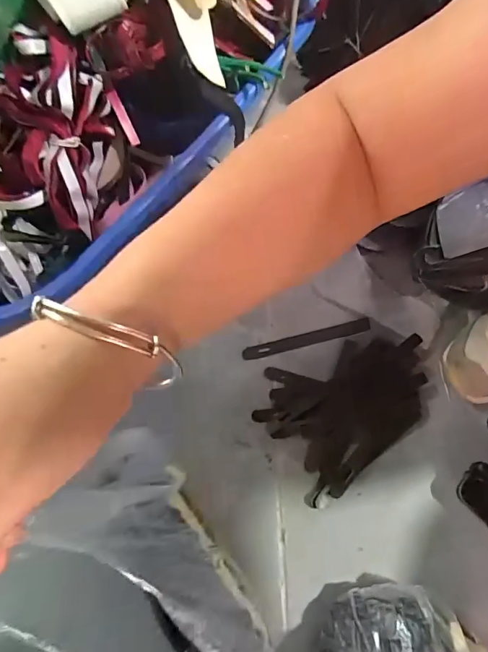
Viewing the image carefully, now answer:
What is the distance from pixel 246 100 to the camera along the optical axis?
463mm

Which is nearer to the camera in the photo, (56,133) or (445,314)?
(56,133)

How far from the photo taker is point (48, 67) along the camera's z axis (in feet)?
1.393

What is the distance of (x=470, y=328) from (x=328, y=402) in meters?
0.203

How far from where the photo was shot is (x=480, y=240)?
1.468 ft

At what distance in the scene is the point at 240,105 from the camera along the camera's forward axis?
46.5cm

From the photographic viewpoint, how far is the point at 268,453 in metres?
0.498

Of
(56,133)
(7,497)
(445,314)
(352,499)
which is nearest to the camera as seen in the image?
(7,497)

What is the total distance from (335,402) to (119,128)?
1.234 ft

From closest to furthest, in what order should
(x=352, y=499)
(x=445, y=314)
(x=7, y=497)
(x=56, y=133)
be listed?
(x=7, y=497) → (x=56, y=133) → (x=352, y=499) → (x=445, y=314)

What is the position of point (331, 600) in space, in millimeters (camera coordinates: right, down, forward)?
(99, 291, 432)

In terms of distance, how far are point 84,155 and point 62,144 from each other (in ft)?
0.122

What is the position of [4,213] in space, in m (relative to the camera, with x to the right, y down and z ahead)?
(-0.211, -0.101, 0.440)

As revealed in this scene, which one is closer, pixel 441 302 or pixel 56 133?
pixel 56 133

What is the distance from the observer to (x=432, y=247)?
1.541ft

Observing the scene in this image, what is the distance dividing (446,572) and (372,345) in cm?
26.8

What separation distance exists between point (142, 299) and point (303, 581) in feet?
1.331

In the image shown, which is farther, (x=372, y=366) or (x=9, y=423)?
(x=372, y=366)

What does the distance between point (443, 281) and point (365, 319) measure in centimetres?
11.0

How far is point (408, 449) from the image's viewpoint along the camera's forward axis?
0.477m

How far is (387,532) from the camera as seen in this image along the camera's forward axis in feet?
1.497

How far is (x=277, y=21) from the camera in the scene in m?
0.478

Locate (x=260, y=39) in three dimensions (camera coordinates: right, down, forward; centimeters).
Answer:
(2.8, -31.7, 49.3)
